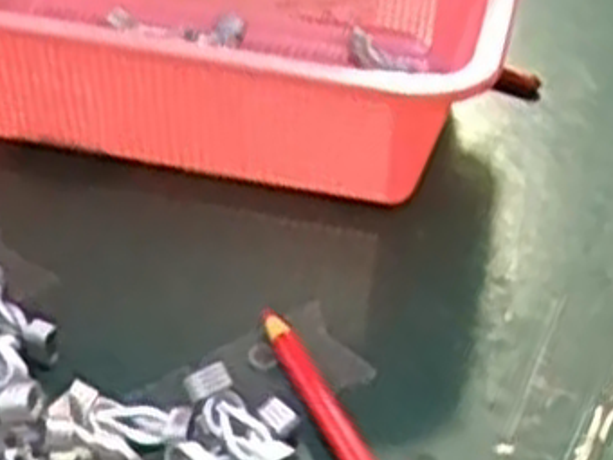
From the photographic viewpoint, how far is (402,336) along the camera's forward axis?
0.461 metres

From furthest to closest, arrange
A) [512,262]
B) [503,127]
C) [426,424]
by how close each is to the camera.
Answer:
[503,127] → [512,262] → [426,424]

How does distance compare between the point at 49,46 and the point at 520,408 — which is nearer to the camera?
the point at 520,408

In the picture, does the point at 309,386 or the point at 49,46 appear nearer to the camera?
the point at 309,386

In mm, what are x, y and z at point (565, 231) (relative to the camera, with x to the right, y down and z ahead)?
(104, 1, 528)

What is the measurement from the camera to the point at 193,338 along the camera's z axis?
0.464 meters

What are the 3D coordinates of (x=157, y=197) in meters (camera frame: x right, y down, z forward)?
(-0.059, -0.013, 0.527)

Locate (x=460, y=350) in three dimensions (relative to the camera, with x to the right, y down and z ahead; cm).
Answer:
(5.4, 4.3, 46.5)

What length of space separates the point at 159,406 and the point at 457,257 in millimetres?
140

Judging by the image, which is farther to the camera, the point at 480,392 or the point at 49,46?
the point at 49,46

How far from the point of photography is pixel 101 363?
0.458m

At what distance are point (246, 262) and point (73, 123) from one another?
0.097m

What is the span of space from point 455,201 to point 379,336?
0.102 m

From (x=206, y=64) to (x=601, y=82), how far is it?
221mm

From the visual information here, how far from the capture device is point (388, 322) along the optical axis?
18.31 inches

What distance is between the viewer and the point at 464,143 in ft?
1.864

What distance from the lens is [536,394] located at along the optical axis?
448 millimetres

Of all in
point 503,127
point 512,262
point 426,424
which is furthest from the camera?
point 503,127

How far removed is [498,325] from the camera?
475mm

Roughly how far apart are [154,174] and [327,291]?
10.2 centimetres

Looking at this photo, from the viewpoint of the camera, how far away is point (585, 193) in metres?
0.551

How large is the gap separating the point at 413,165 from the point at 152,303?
11.5 cm

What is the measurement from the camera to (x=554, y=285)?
49.8cm
